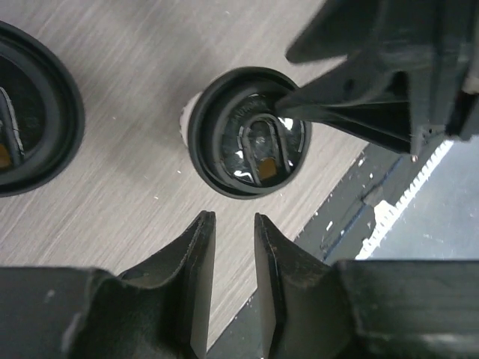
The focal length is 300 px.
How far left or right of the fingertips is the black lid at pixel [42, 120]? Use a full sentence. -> The left-right offset of the black lid at pixel [42, 120] with respect to the end effector is 9.4cm left.
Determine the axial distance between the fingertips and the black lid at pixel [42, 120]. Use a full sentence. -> In the pointing direction, the distance still to close between the jaws and the black lid at pixel [42, 120] is 3.5cm.
